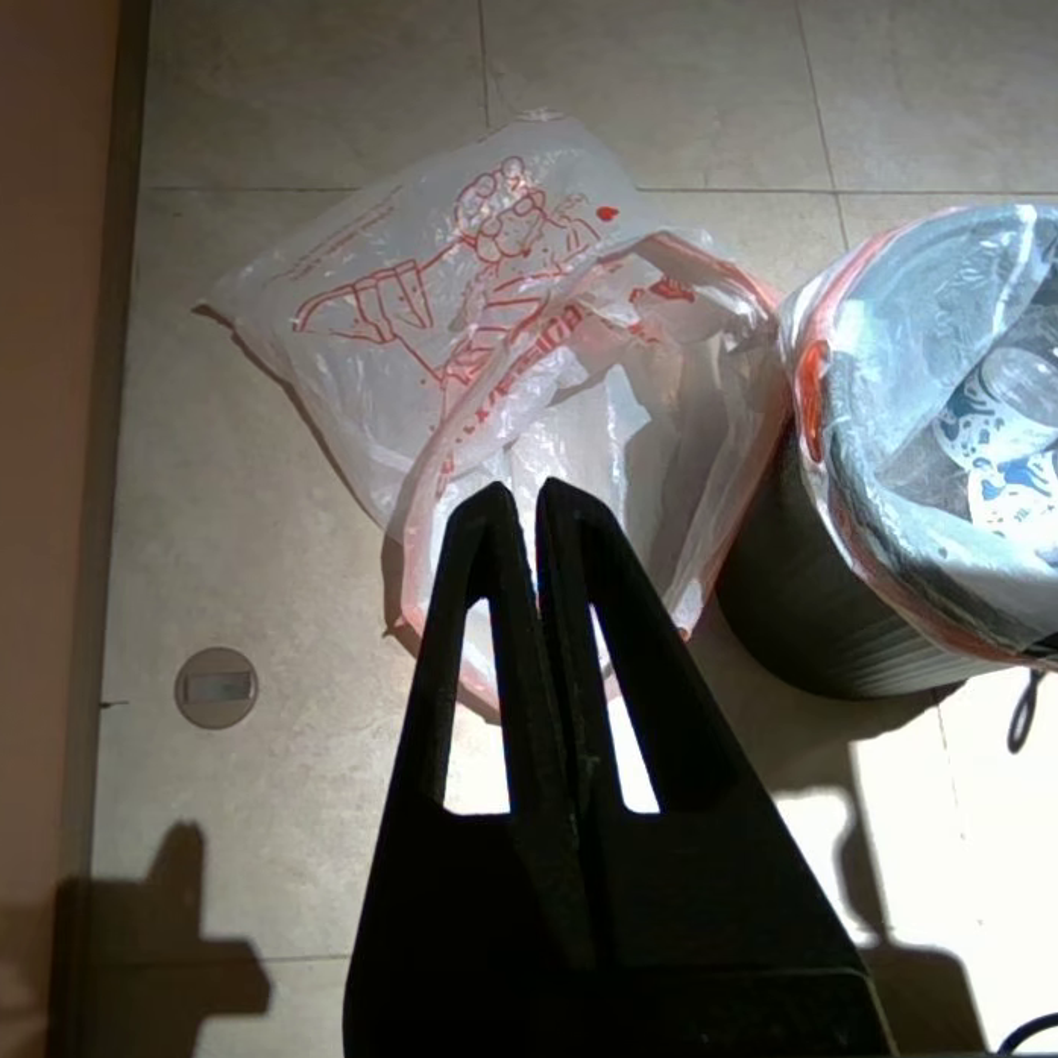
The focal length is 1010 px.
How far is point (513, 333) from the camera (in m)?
0.769
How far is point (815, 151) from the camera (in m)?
1.017
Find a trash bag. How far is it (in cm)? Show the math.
Position in the image: (516, 339)
Endpoints: (363, 504), (748, 277)
Size in the image = √((748 − 363)² + (504 − 277)²) = 447 px
Actual size ≈ 32.7 cm
Depth = focal length × actual size ÷ size in the image = 1010 × 32.7 ÷ 447 = 73.9 cm
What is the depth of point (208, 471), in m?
0.816
